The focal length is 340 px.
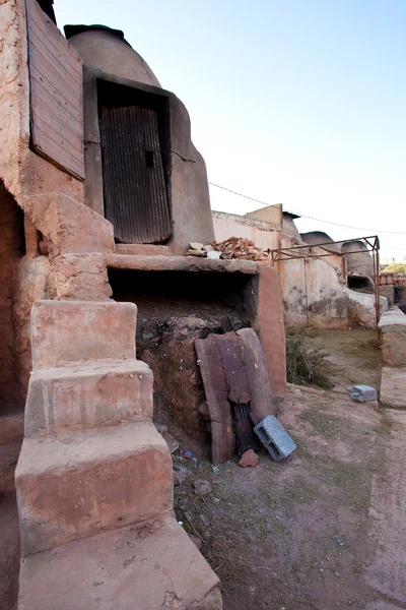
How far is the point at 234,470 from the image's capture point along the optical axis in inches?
98.2

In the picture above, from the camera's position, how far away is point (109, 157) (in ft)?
15.4

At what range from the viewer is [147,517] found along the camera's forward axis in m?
1.29

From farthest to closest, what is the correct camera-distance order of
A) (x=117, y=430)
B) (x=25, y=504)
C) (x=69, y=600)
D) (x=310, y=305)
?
(x=310, y=305)
(x=117, y=430)
(x=25, y=504)
(x=69, y=600)

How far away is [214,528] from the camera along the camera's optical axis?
1.94m

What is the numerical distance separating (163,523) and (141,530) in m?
0.09

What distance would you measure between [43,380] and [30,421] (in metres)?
0.16

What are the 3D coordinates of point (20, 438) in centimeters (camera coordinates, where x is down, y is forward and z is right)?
(108, 276, -147)

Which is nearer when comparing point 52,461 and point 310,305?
point 52,461

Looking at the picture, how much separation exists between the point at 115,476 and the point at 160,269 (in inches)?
78.7

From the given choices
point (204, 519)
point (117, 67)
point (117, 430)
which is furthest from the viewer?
point (117, 67)

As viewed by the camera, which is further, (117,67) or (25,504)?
(117,67)

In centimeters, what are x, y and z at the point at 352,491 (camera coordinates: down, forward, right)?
(126, 231, 101)

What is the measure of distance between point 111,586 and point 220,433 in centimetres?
169

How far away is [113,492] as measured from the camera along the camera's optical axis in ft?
4.07

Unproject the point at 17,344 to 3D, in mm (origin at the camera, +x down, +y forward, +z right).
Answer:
(338, 2949, -1604)

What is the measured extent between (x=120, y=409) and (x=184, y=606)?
0.74 m

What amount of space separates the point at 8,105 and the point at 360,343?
809cm

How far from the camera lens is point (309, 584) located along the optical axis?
163 cm

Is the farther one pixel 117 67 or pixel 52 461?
pixel 117 67

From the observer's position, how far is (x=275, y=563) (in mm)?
1741

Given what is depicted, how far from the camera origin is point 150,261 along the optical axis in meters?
2.97

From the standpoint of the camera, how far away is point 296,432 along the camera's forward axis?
9.99ft
